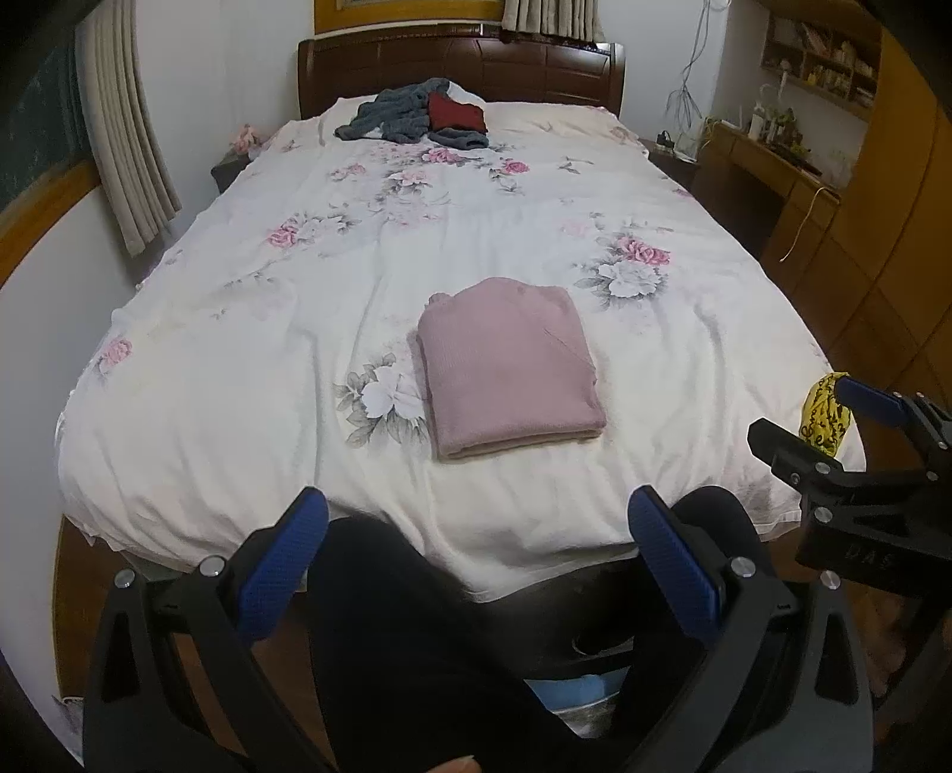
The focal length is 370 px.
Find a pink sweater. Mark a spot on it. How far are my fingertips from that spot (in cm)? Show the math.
Where the fingertips would meet: pixel (477, 485), depth ≈ 13.1 cm
Pink sweater: pixel (510, 371), depth ≈ 46.8 cm
Forward = object depth − fingertip depth = 46.8 − 13.1 = 33.7 cm
Right of the fingertips ≈ 4.2 cm
Down from the fingertips ≈ -5.8 cm
Distance = √(forward² + right² + down²) = √(33.7² + 4.2² + (-5.8)²) = 34.5 cm
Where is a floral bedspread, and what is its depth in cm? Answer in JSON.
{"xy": [259, 371], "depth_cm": 46.5}
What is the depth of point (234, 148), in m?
1.291
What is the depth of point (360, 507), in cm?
37.3
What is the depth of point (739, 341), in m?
0.541
